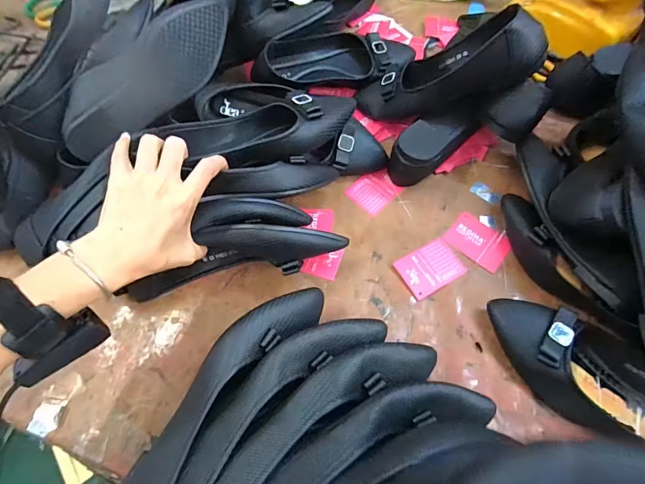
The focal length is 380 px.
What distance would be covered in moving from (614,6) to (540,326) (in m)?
0.514

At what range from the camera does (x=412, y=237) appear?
18.89 inches

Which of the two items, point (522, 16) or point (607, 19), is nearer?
point (522, 16)

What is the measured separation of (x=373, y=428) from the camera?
316 millimetres

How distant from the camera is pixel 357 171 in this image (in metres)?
0.509

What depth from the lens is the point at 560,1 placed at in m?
0.596

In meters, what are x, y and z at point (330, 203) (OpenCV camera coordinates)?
(0.011, -0.052, 0.507)

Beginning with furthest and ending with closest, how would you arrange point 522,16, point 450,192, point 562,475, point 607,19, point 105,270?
1. point 607,19
2. point 450,192
3. point 522,16
4. point 105,270
5. point 562,475

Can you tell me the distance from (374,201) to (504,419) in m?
0.289

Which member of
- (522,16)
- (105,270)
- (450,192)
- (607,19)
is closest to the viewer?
(105,270)

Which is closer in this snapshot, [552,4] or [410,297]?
[410,297]

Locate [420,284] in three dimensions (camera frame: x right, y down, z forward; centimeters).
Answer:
(11.6, 5.0, 44.6)

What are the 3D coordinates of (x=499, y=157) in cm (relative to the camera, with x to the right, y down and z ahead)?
(25.1, -11.9, 52.9)

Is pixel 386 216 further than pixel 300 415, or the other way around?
pixel 386 216

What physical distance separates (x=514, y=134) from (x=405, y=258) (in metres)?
0.205

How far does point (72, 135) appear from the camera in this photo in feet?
1.456

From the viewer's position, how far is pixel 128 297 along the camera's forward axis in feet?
1.480

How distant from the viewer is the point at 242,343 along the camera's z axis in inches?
13.78

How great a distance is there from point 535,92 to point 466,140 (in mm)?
108

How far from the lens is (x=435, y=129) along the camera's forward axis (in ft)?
1.583

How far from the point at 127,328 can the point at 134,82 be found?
285mm

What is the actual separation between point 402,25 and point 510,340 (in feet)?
1.810

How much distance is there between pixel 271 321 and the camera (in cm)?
36.4
